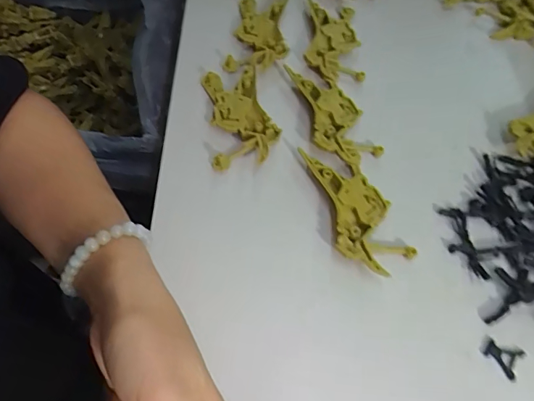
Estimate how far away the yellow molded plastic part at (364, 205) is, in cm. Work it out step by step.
Edges: (306, 153), (374, 272)
Physical size ≈ 9.7 cm
Size in the image = sqrt((374 - 306)^2 + (272 - 153)^2) = 137 px
Focal length ≈ 440 px
Depth = focal length * physical size / size in the image = 440 * 9.7 / 137 = 31.2 cm
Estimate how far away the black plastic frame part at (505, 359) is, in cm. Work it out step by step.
Edges: (485, 339), (525, 355)
Physical size ≈ 2.6 cm
Size in the image = sqrt((525 - 485)^2 + (355 - 339)^2) = 43 px
Depth = focal length * physical size / size in the image = 440 * 2.6 / 43 = 26.6 cm
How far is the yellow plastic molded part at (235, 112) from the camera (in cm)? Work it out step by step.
Edges: (246, 67), (260, 162)
Physical size ≈ 7.7 cm
Size in the image = sqrt((260 - 246)^2 + (162 - 67)^2) = 96 px
Depth = focal length * physical size / size in the image = 440 * 7.7 / 96 = 35.3 cm
